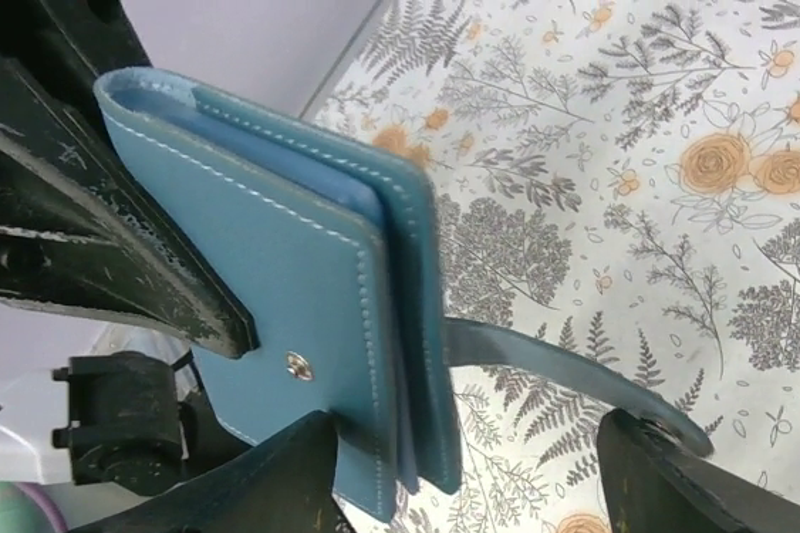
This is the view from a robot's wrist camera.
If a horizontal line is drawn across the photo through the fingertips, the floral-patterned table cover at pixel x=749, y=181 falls above it.
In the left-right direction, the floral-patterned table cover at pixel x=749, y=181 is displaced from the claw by 16.0 centimeters right.
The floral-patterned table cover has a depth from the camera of 34.8 centimeters.
